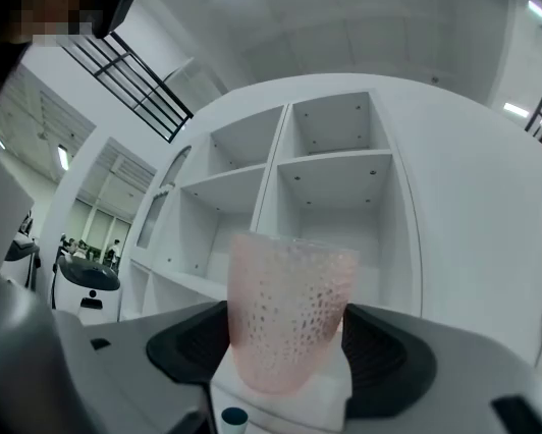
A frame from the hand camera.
1. whether pixel <143, 233> is farther from the viewer than pixel <184, 347>
(Y/N)
Y
2. So how far away from us is pixel <224, 241> in this picture? A rough figure will do.
Looks like 67 centimetres.
3. How far is pixel <184, 347> from pixel <224, 241>? A rough figure will do.
Best guess: 65 centimetres.
4. Find the real distance, not the image one, between pixel <215, 117> and pixel <257, 102>. A rough figure will do.
61 centimetres
5. Estimate depth: pixel <215, 117>. A rough figure will do.
Looks like 160 centimetres.
6. Who's closer to the camera, pixel <257, 102> or pixel <320, 345>?
Looks like pixel <320, 345>.
